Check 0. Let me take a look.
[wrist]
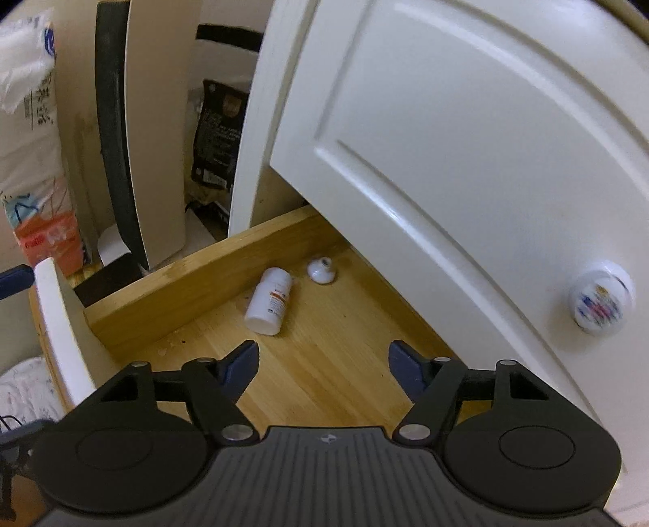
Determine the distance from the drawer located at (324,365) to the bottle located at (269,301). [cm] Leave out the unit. 7.7
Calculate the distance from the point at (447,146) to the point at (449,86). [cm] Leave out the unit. 2.8
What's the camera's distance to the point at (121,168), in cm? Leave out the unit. 28.7
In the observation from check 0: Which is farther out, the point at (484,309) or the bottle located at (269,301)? bottle located at (269,301)
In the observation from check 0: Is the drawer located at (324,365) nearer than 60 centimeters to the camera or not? Yes.
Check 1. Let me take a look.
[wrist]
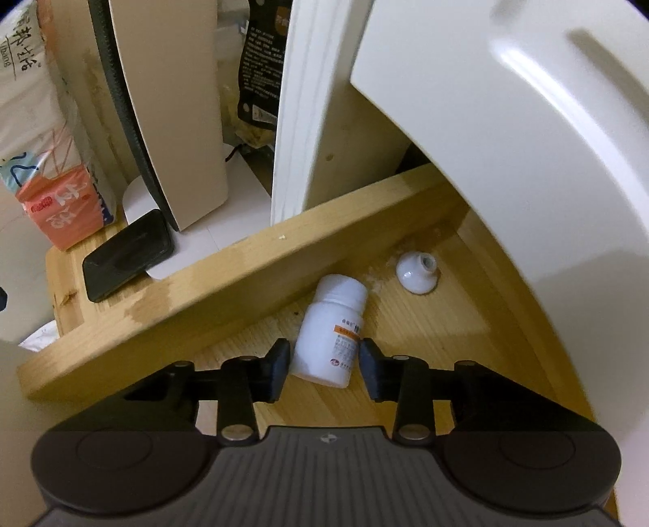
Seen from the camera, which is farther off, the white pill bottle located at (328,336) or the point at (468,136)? white pill bottle located at (328,336)
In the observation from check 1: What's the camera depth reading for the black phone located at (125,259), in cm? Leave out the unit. 35.4
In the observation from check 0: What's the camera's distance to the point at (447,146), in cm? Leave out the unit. 12.0
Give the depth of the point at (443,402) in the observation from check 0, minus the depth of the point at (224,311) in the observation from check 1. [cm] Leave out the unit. -6.0
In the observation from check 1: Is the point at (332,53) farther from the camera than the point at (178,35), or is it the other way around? point at (178,35)
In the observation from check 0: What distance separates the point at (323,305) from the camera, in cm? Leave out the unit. 30.2
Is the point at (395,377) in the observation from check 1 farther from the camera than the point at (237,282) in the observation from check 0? No.
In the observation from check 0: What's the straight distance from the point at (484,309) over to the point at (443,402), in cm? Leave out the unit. 9.1
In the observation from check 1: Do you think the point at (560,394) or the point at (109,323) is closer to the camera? point at (109,323)
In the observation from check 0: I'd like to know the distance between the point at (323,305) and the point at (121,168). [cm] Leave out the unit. 29.4
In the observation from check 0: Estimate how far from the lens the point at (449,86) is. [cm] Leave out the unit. 10.5
